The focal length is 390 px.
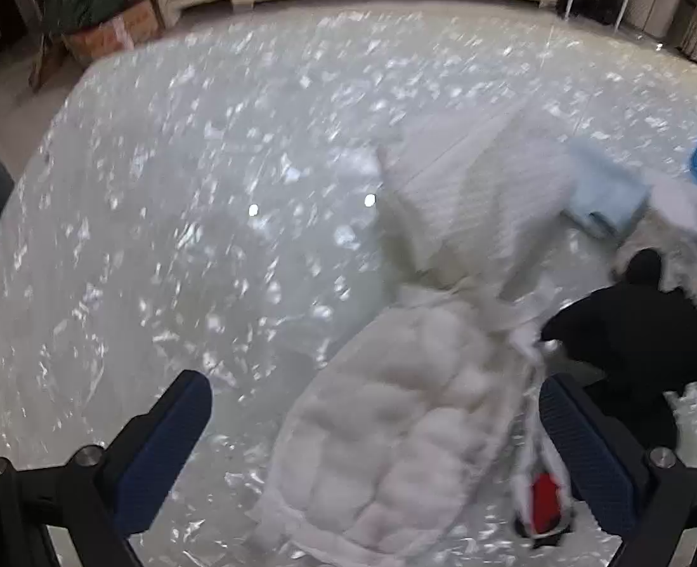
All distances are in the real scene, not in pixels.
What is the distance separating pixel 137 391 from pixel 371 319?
5.65 inches

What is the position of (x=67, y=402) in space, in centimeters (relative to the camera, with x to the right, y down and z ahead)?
(-18.1, 7.9, 19.3)

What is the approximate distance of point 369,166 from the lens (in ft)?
0.858

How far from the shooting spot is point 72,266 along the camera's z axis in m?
0.237

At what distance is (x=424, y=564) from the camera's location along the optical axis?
0.151 meters

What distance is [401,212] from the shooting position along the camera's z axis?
19.5 centimetres

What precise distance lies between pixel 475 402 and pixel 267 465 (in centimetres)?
10.6

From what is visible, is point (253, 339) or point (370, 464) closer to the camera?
point (370, 464)

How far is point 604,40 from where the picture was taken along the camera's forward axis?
14.18 inches

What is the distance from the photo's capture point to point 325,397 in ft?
0.589

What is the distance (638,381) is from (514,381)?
0.202 feet

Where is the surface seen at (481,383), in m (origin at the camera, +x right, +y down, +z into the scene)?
(0.061, 0.047, 0.168)

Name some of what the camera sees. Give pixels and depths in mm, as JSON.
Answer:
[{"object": "white folded cloth", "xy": [468, 195], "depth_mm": 190}, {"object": "plush toy", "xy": [640, 341], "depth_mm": 143}, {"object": "pearly table", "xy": [176, 213], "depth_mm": 252}]

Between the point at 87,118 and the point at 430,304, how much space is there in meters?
0.395

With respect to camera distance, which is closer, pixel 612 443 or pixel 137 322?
pixel 612 443

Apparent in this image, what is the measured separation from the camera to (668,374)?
13.6 centimetres

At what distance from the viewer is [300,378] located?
0.198 meters

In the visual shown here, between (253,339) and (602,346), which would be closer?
(602,346)
